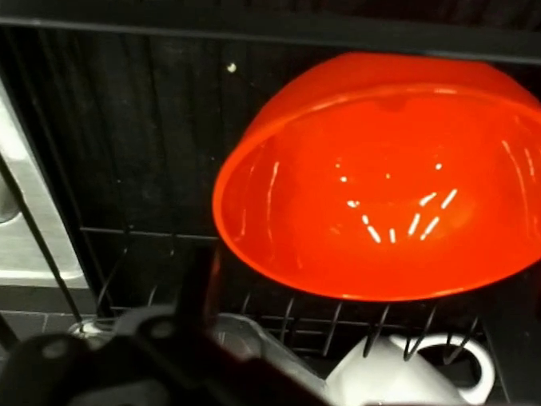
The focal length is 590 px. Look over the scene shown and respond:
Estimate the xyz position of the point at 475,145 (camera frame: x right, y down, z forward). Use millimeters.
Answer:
(85, -24, 244)

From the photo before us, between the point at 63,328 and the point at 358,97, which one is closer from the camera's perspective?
the point at 358,97

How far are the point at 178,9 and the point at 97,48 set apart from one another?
136 millimetres

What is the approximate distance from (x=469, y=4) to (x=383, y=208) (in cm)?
9.6

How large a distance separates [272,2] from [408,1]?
5.0cm

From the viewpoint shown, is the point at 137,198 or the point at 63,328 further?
the point at 63,328

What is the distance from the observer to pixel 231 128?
0.285m

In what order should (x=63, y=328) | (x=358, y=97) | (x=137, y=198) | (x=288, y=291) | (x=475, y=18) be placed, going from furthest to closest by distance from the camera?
(x=63, y=328), (x=288, y=291), (x=137, y=198), (x=475, y=18), (x=358, y=97)

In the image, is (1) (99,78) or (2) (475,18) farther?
(1) (99,78)

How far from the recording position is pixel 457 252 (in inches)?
10.34

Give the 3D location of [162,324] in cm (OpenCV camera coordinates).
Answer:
(-2.1, 2.3, 11.3)

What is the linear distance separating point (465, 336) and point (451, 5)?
0.217m

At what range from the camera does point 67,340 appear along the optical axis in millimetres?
107

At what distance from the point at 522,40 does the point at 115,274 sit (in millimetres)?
307

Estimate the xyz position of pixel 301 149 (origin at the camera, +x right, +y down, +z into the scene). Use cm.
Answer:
(1.3, -2.2, 24.7)

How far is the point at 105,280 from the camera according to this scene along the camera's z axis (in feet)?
1.253

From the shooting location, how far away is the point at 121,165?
0.309m

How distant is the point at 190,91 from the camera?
0.266 metres

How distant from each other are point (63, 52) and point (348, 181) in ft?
0.447

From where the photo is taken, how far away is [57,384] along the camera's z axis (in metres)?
0.096

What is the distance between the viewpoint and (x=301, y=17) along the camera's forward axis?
12.7 centimetres

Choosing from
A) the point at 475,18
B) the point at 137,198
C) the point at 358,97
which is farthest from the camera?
the point at 137,198

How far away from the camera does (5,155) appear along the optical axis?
342 mm
